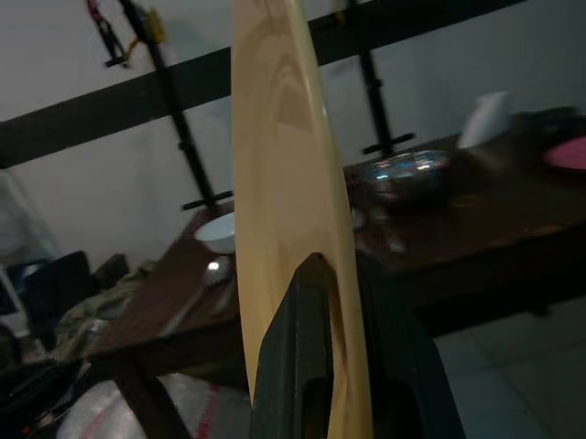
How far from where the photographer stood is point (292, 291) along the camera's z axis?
8.4 cm

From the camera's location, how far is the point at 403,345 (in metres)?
0.070

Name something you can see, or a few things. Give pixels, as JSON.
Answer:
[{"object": "plate", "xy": [276, 183]}]

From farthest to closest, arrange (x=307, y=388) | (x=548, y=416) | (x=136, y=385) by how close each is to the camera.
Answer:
(x=548, y=416), (x=136, y=385), (x=307, y=388)

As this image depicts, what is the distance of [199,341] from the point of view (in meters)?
0.454

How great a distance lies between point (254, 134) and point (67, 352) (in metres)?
1.268

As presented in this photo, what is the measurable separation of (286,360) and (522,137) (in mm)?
931

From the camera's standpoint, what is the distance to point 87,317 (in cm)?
128.5

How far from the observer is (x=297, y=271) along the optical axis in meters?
0.092

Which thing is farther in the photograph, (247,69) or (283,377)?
(247,69)

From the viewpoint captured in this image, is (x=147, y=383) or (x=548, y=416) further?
(x=548, y=416)

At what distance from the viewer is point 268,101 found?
15.4 cm

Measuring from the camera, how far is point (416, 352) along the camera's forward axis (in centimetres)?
6.9

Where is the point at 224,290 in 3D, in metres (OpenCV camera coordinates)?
(-0.101, 0.109, 0.546)

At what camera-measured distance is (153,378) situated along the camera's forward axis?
0.482 metres

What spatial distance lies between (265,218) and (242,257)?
0.050 m

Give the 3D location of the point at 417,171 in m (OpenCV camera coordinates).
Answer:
(0.235, -0.085, 0.703)

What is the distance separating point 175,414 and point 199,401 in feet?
1.574
